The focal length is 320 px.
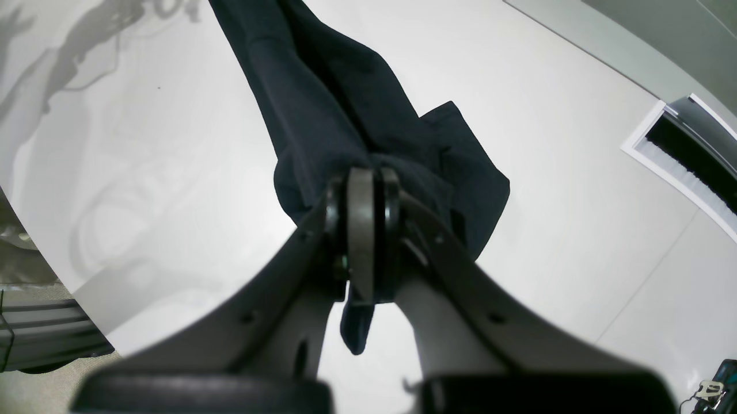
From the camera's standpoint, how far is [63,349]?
413 mm

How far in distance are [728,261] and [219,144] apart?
2.210ft

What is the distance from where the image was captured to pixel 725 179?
39.5cm

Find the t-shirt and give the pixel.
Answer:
(322, 103)

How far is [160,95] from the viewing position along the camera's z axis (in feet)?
1.511

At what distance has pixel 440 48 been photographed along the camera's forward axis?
0.445 meters

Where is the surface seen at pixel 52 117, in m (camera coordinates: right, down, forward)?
(-0.481, -0.137, 0.470)

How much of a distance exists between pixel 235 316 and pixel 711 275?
1.797ft

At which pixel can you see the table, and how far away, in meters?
(564, 202), 0.401 meters

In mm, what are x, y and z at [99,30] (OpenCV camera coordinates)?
(-424, -279, 488)

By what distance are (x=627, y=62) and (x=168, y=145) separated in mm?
649

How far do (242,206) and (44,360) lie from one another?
0.317 meters

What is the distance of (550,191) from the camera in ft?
1.329

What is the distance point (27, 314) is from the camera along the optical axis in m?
0.392

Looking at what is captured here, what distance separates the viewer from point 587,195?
401mm

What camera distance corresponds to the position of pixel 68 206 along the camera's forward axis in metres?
0.452
